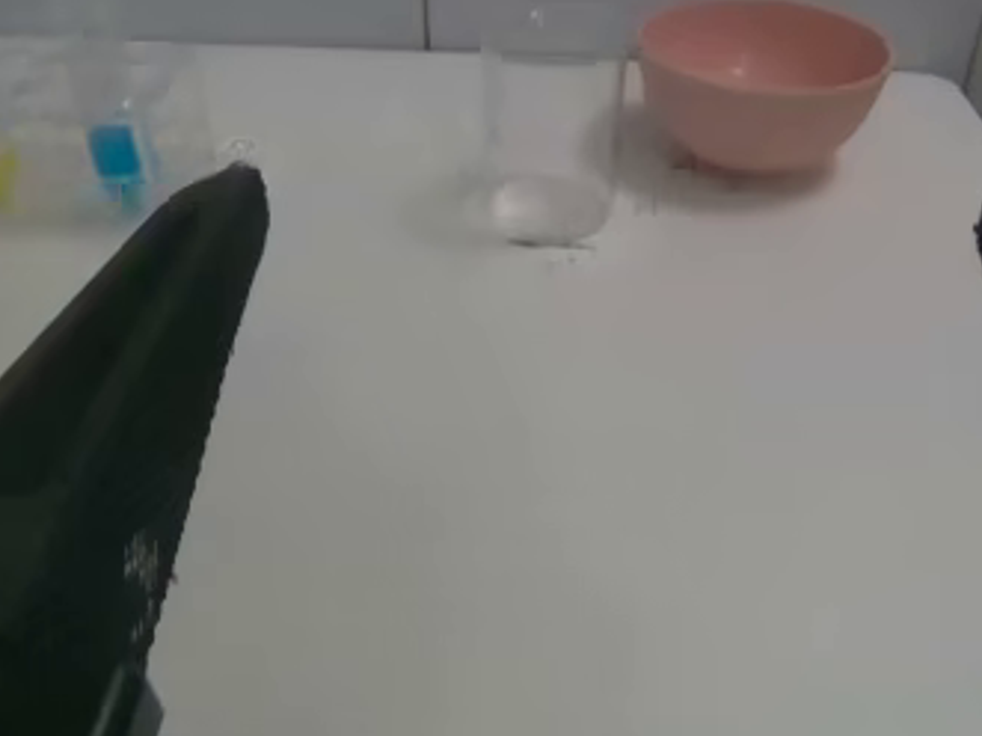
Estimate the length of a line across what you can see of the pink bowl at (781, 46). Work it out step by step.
Real size: about 12.8 cm
Edges: (645, 86), (882, 86)
Apparent size = 882 - 645 = 237 px
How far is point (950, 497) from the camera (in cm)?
37.8
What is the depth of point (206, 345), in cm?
10.2
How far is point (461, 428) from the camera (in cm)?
40.2
